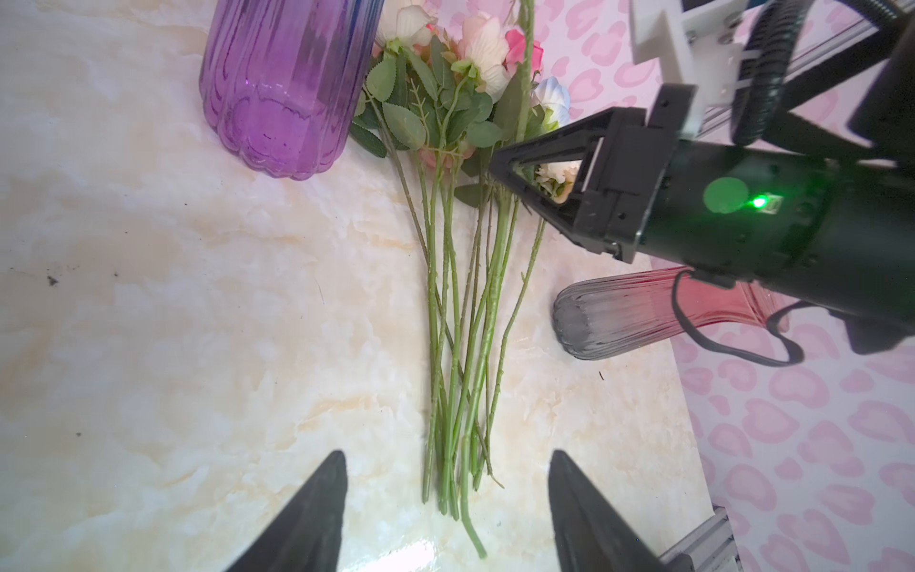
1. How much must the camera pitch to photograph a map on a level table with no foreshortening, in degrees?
~43 deg.
